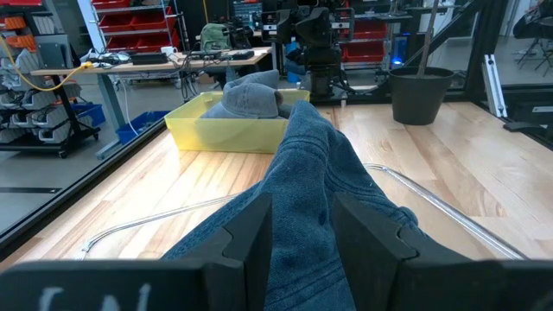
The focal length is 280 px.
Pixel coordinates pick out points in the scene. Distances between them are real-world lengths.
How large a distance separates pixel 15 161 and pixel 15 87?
759mm

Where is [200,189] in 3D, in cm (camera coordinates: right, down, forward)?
(-11.8, 4.7, 41.9)

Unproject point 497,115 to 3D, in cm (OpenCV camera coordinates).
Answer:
(47.4, -9.3, 60.0)

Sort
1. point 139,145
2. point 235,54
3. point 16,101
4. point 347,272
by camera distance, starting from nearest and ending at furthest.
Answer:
point 347,272 → point 139,145 → point 235,54 → point 16,101

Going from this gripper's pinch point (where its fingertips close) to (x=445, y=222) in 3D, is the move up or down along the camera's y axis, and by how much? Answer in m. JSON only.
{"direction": "down", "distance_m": 0.056}

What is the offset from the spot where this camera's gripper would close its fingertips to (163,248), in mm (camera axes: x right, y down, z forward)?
(-141, 83, 207)

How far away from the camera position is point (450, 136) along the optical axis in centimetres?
52.9

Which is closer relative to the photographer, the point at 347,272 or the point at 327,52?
the point at 347,272

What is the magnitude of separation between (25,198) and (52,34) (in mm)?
1320

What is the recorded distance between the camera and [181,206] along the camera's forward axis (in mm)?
386

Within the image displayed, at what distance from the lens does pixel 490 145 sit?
0.485 m

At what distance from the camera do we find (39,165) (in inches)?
101.60

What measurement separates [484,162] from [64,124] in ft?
11.090

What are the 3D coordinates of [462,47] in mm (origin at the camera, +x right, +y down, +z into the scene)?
(444, -268, 668)

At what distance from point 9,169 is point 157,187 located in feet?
10.201

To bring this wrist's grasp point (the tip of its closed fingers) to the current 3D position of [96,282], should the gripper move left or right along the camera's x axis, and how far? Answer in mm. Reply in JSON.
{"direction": "left", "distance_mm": 33}

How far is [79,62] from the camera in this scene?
7.610 feet

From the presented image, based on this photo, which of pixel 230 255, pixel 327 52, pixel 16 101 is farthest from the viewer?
pixel 16 101

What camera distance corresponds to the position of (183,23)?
13.881 feet

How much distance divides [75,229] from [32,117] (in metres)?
2.983

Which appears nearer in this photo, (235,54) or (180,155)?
(180,155)

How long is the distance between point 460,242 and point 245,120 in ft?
1.143

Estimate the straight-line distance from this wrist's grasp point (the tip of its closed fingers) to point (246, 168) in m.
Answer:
0.366

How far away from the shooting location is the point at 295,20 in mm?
539

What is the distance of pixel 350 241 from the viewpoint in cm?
8.5

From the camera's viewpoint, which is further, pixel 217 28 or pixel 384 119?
pixel 217 28

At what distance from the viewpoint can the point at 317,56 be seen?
66.2cm
